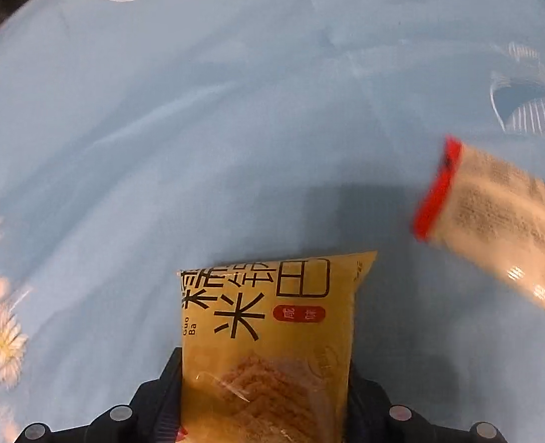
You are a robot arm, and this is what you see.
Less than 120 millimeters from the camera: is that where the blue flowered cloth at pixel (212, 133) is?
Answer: No
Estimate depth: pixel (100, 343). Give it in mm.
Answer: 149 millimeters
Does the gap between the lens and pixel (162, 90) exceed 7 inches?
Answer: Yes
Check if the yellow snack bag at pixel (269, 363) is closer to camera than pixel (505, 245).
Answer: Yes
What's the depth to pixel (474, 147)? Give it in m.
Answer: 0.157 meters
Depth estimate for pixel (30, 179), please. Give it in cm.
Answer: 27.9 centimeters
